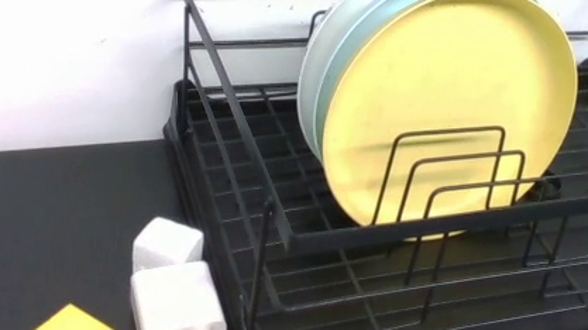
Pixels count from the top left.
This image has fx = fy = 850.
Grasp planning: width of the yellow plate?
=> Approx. 19.8 centimetres.
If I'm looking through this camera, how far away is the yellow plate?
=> Approx. 62.4 centimetres.
